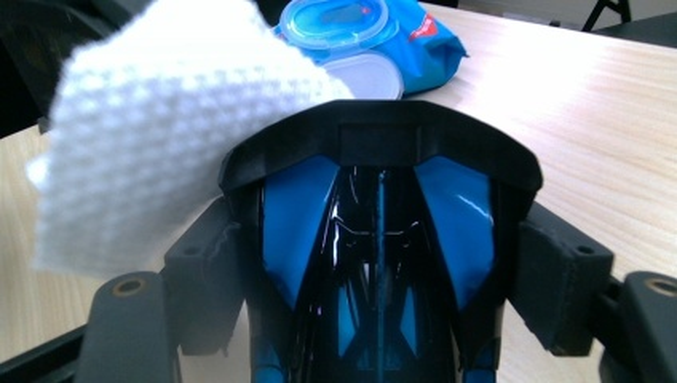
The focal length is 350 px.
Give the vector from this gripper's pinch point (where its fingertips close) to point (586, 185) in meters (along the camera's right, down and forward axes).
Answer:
(0.159, -0.010, 0.120)

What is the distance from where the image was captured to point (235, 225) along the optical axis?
0.075m

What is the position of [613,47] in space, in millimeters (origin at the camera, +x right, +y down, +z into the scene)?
(285, -149, 356)

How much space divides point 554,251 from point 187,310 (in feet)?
0.233

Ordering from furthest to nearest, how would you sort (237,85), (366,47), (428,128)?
1. (366,47)
2. (237,85)
3. (428,128)

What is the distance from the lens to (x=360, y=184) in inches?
3.06

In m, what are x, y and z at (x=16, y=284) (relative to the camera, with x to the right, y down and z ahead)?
(-0.229, 0.067, 0.246)

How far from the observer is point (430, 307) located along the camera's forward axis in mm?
80

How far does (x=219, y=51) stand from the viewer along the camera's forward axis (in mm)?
88

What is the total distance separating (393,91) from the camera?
315mm

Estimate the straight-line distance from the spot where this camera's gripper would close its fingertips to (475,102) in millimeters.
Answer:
254

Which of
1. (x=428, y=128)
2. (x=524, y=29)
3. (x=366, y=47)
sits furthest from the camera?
(x=524, y=29)

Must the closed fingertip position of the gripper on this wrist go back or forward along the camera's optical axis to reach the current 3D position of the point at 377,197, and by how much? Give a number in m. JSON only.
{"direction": "back", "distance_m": 0.035}

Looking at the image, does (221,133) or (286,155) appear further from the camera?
(221,133)

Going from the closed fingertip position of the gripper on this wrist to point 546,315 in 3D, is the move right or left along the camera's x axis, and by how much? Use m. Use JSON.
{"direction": "right", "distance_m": 0.033}

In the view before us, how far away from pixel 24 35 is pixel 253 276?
14.4cm

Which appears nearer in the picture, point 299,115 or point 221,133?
point 299,115

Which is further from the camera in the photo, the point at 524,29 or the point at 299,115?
the point at 524,29

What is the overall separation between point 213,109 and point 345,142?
0.135 ft

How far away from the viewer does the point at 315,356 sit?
81 millimetres

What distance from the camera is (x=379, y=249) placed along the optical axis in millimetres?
79

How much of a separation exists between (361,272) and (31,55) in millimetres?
163

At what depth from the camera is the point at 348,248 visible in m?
0.080

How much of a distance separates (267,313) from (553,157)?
0.843 feet

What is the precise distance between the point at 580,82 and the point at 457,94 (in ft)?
0.364

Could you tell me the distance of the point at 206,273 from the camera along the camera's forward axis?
0.210 feet

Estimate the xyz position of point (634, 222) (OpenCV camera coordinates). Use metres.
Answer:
(0.178, 0.019, 0.207)
